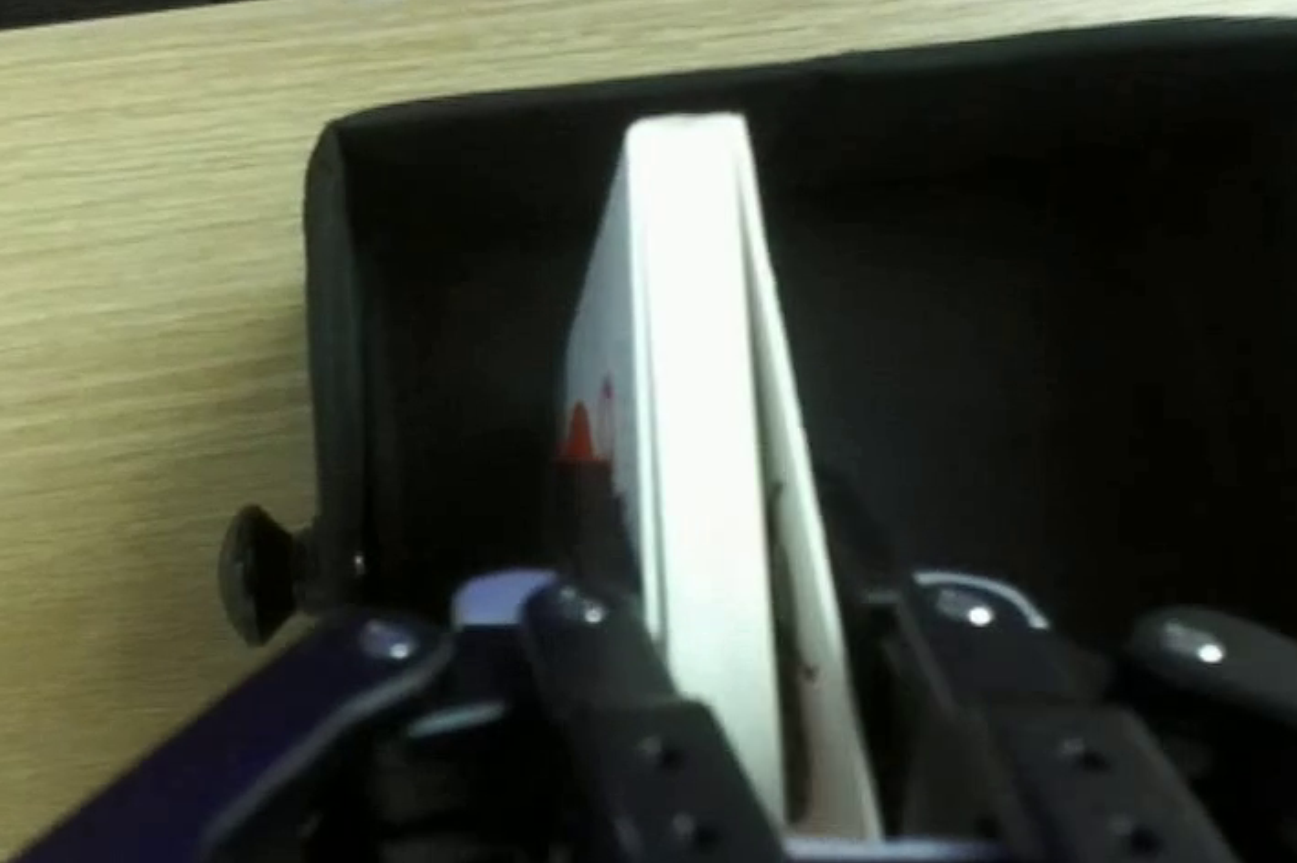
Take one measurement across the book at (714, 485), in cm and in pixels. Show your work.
Physical size ≈ 2.5 cm
Edge pixels: (596, 508), (808, 468)
Size in the image = sqrt((808 - 596)^2 + (508 - 468)^2) = 216 px
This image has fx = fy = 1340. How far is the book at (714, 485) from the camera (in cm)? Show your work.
Distance from the camera = focal length * physical size / size in the image = 1340 * 2.5 / 216 = 15.5 cm
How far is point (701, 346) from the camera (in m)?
0.157
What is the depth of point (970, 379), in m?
0.264
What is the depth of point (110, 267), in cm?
27.8
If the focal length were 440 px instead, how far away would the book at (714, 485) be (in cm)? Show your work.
Distance from the camera = focal length * physical size / size in the image = 440 * 2.5 / 216 = 5.1 cm
